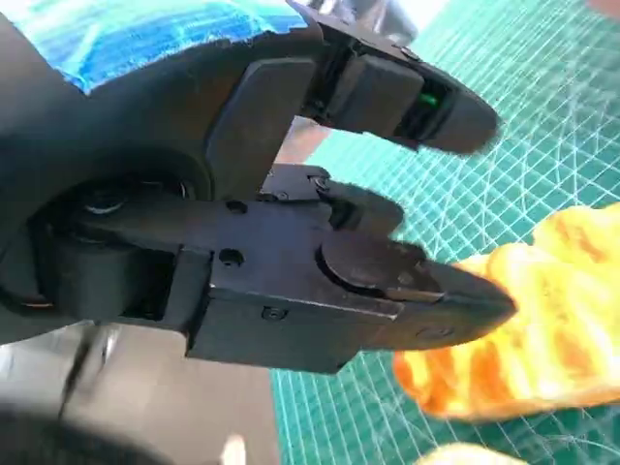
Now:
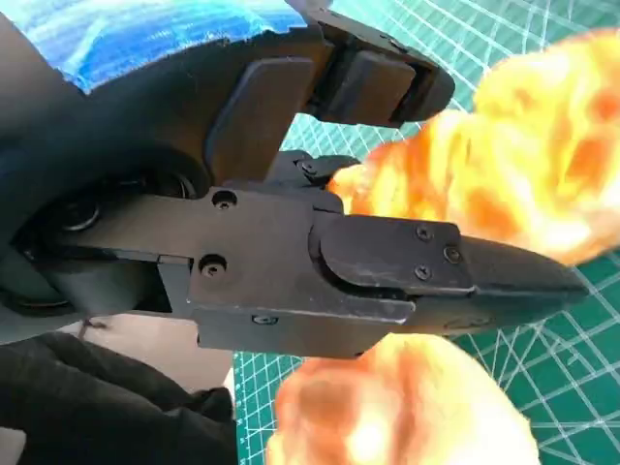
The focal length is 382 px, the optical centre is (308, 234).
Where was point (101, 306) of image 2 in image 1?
on the gripper
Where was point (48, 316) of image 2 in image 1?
on the gripper
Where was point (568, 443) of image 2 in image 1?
out of view
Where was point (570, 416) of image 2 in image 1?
out of view
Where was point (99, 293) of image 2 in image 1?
on the gripper
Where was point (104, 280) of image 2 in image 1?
on the gripper
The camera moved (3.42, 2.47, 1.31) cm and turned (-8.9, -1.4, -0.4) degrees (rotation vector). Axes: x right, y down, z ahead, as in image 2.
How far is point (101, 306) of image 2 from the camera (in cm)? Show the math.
Same point in image 1: it moves with the camera, so can't triangulate
Estimated depth ≈ 6.5 cm
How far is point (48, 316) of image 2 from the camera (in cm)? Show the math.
Same point in image 1: it moves with the camera, so can't triangulate
Estimated depth ≈ 6.4 cm
